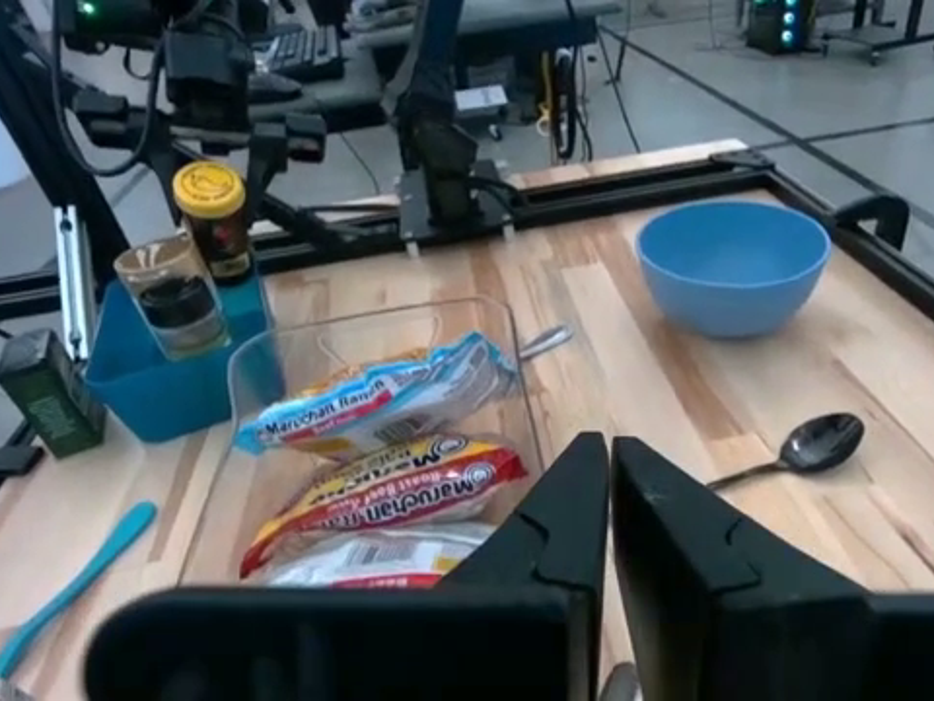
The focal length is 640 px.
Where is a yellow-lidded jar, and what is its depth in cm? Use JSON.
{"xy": [207, 182], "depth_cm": 49.2}
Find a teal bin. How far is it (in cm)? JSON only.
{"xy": [168, 398], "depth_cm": 45.3}
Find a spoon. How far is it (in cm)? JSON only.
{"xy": [820, 444], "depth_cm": 39.0}
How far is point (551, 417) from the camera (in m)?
0.462
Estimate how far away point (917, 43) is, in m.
4.499
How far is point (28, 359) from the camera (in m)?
0.438
